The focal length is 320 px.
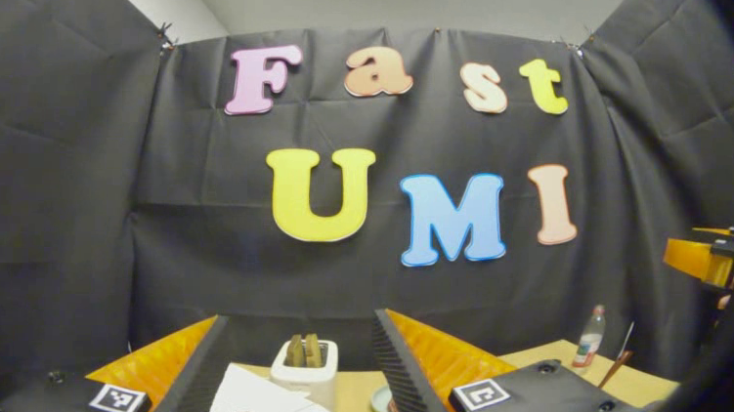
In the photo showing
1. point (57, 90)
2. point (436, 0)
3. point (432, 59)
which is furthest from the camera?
point (436, 0)

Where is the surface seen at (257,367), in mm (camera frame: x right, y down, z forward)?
(-319, 617, 857)

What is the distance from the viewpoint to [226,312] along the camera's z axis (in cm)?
88.4

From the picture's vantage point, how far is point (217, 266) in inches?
35.68

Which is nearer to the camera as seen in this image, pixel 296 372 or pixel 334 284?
pixel 296 372

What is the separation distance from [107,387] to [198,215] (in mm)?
1000

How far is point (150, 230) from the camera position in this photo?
90.6 cm

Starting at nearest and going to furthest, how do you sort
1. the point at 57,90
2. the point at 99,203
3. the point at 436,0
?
the point at 57,90, the point at 99,203, the point at 436,0

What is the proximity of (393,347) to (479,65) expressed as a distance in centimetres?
124.2

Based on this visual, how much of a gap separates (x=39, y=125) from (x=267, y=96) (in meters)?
0.815

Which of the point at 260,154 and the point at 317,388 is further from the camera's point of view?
the point at 260,154

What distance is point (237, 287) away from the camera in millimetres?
900

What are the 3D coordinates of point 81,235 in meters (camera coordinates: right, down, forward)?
(-0.867, 0.134, 0.665)

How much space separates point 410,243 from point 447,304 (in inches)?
9.68

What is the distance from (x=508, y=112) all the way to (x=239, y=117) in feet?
3.261

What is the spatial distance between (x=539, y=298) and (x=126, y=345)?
1429 millimetres

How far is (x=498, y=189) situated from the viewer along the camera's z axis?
3.196ft

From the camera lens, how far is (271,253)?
0.927 m

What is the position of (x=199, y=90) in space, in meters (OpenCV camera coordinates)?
(-0.655, -0.532, 1.041)

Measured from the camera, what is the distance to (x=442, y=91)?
3.418ft

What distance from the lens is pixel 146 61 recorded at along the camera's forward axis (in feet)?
3.101

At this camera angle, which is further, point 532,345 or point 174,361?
point 532,345

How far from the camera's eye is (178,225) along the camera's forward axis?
0.920 metres
